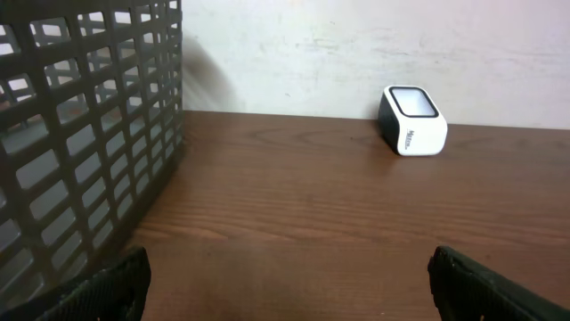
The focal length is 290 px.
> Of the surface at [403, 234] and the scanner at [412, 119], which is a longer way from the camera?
scanner at [412, 119]
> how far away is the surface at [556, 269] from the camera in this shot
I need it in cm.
30.5
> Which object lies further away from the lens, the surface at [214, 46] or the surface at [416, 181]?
surface at [214, 46]
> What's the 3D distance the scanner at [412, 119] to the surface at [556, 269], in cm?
25.8
